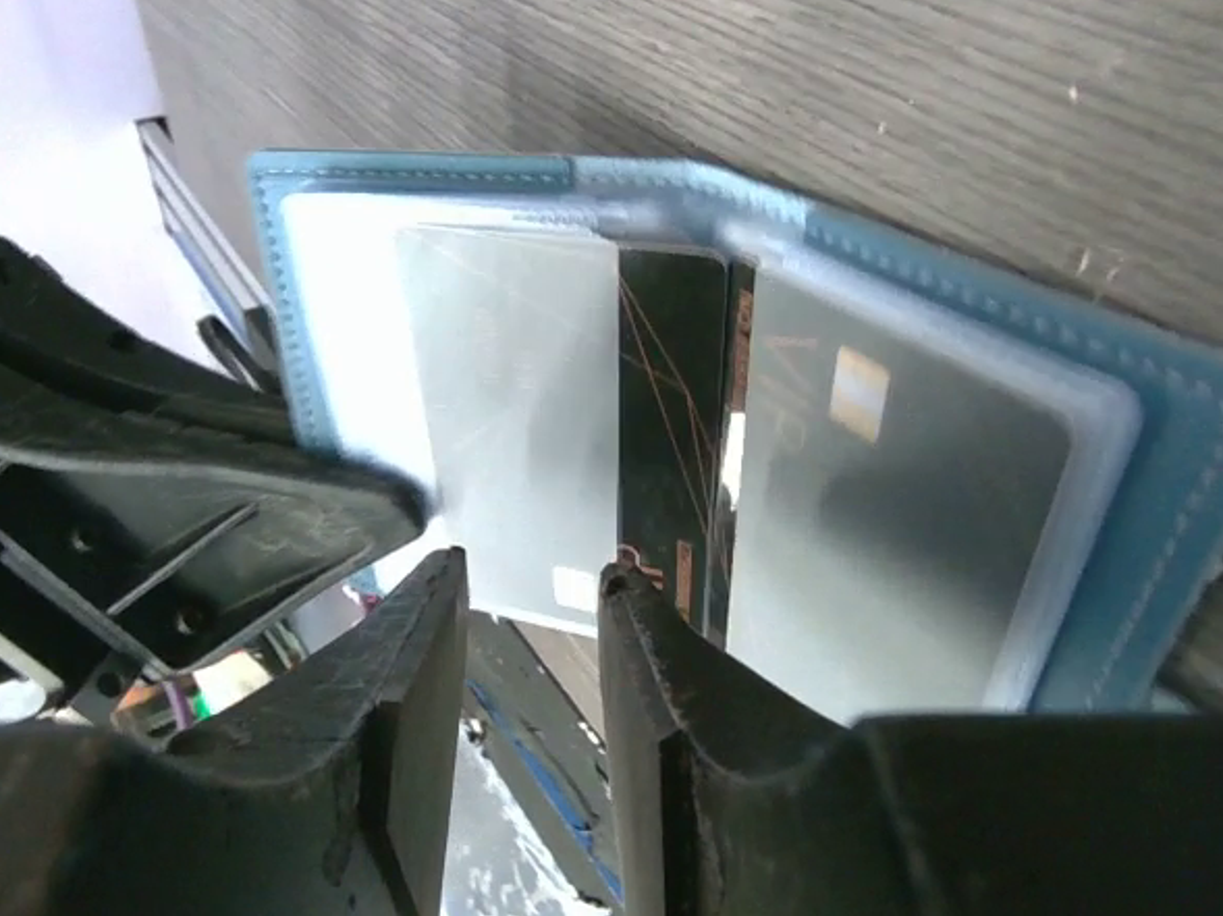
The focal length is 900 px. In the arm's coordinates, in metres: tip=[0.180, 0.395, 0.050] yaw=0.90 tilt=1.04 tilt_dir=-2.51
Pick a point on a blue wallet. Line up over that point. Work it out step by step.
Blue wallet: at (1215, 403)
Spot straight below the gripper: (645, 525)
Gap right in the picture ≈ 0.066 m
Gap up in the picture ≈ 0.058 m
Picture right, in the arm's axes = (cos(yaw), sin(yaw)) = (cos(0.90), sin(0.90)) = (0.622, 0.783)
Picture up, in the arm's axes = (-sin(yaw), cos(yaw)) = (-0.783, 0.622)
Move = gap right × picture right + gap up × picture up = 0.066 × (0.622, 0.783) + 0.058 × (-0.783, 0.622) = (-0.004, 0.088) m
New position = tip + move = (0.180, 0.395) + (-0.004, 0.088) = (0.176, 0.483) m
Distance to move = √((-0.004)² + 0.088²) = 0.088 m
Lined up before the move (within 0.02 m)? 0.088 ≥ 0.02, so no
